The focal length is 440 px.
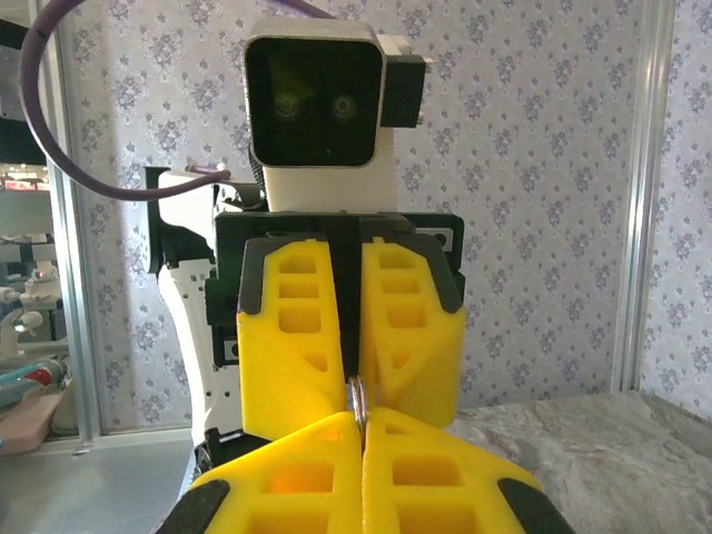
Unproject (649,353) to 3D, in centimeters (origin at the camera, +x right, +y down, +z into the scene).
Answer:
(59.2, 17.4, 87.3)

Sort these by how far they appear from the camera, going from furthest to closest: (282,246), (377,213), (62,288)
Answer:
(62,288) > (377,213) > (282,246)

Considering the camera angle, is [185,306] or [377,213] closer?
[377,213]

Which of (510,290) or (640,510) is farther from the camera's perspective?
(510,290)

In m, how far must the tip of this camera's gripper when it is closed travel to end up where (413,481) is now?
0.022

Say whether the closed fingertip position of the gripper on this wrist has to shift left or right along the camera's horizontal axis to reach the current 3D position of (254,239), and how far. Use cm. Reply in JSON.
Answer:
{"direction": "left", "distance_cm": 3.4}

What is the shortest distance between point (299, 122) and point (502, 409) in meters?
0.770

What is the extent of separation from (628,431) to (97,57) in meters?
1.028

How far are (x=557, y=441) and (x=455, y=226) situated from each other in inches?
25.58

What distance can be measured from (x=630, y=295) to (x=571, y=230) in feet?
0.624

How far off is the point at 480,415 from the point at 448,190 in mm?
406

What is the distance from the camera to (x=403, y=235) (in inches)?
5.84

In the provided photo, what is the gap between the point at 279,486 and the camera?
72 mm

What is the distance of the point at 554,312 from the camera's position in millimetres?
870

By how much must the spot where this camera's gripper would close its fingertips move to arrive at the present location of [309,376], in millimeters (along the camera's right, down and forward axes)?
(-12, -11, 4)

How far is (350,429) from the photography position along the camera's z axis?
8.1 centimetres

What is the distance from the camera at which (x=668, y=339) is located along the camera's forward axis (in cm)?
83.0

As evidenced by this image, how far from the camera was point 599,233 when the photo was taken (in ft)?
2.830

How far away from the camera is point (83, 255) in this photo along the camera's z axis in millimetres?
679

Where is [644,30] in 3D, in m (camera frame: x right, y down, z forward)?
(0.541, -0.447, 0.811)

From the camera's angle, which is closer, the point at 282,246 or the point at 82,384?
the point at 282,246

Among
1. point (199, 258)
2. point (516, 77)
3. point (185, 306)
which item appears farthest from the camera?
point (516, 77)

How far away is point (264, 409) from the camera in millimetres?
105

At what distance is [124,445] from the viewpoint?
68.3 cm

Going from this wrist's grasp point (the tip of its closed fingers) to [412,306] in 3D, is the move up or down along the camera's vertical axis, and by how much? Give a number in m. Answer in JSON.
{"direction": "up", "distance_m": 0.025}

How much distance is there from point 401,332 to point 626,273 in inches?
36.99

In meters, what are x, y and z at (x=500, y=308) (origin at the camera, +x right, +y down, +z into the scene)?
(0.277, 0.080, 0.844)
